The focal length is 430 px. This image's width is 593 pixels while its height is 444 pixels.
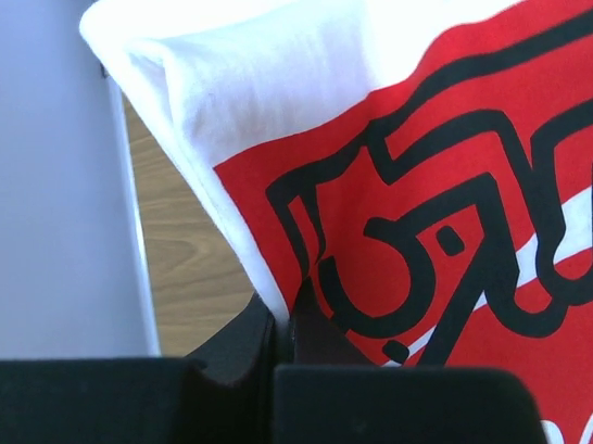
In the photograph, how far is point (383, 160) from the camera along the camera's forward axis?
0.566 ft

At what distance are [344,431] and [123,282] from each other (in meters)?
0.295

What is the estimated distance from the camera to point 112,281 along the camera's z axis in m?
0.290

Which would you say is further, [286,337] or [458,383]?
[286,337]

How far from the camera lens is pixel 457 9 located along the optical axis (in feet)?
0.513

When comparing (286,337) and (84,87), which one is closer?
(286,337)

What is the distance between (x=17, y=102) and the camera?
0.829 feet

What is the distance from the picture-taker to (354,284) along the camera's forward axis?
6.66 inches

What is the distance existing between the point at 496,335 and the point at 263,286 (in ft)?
0.333

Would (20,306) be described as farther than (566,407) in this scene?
Yes

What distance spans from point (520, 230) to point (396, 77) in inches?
2.99

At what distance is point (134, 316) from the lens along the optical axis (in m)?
0.299

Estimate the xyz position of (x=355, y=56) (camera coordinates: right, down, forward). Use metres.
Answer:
(0.023, -0.065, 0.167)

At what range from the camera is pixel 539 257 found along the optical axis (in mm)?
154

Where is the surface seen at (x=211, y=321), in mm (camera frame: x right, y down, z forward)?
(-48, 56, 240)

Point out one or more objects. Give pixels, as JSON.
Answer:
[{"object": "tee", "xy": [282, 61]}]

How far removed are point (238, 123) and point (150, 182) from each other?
5.39 inches

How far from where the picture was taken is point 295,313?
0.340 feet
